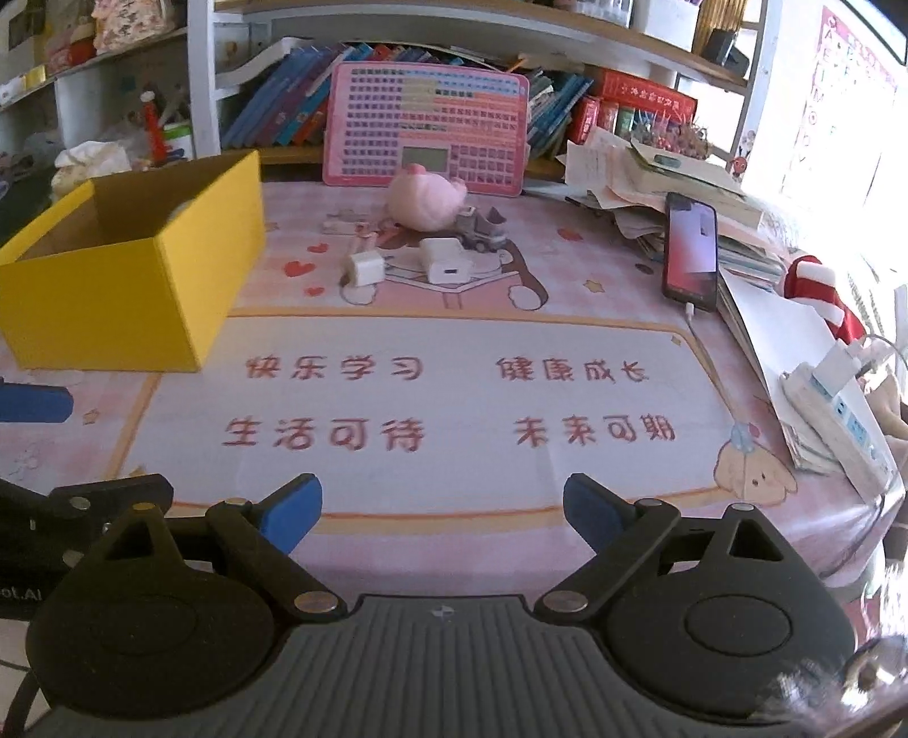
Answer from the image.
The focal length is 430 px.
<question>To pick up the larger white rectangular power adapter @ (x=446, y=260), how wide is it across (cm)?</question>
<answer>5.0 centimetres</answer>
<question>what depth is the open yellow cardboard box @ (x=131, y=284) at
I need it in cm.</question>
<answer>23.2 centimetres</answer>
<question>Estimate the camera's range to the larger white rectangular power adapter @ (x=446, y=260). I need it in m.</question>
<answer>0.400 metres</answer>
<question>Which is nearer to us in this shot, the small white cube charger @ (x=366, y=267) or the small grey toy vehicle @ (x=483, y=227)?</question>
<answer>the small white cube charger</answer>
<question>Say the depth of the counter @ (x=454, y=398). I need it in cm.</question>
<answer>30.4 centimetres</answer>
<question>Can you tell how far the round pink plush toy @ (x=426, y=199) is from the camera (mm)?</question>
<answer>438 millimetres</answer>
